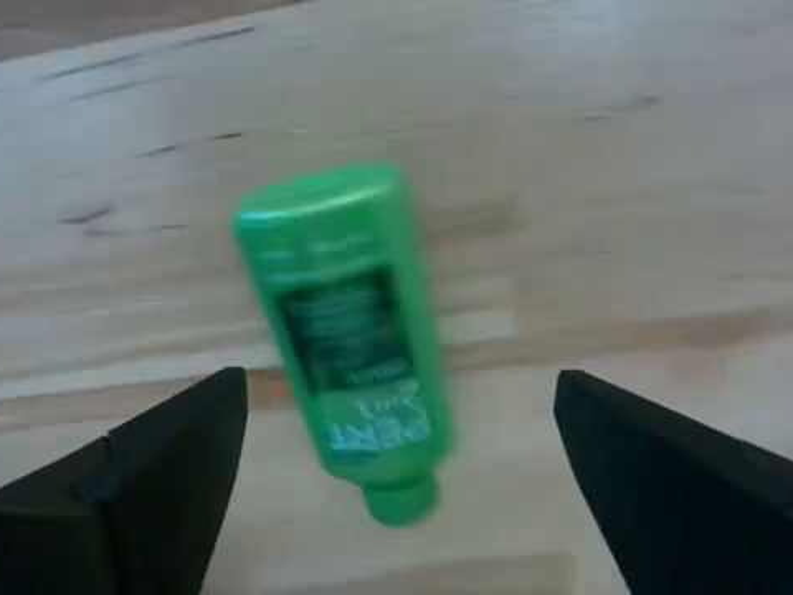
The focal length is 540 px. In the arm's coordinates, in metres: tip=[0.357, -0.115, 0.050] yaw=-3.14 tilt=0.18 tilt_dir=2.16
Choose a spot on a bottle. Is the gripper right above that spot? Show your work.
Bottle: pixel (326, 228)
Going straight down, the gripper lands at: (385, 342)
Gap right in the image ≈ -0.013 m
Gap up in the image ≈ 0.029 m
Image right, in the arm's axes = (cos(yaw), sin(yaw)) = (cos(-3.14), sin(-3.14)) = (-1.000, -0.002)
Image up, in the arm's axes = (-sin(yaw), cos(yaw)) = (0.002, -1.000)
Move = gap right × image right + gap up × image up = -0.013 × (-1.000, -0.002) + 0.029 × (0.002, -1.000) = (0.013, -0.029) m
Target = tip + move = (0.357, -0.115) + (0.013, -0.029) = (0.370, -0.144) m
Length of the move = √(0.013² + (-0.029)²) = 0.032 m
Lined up (within 0.02 m)? 0.032 ≥ 0.02, so no
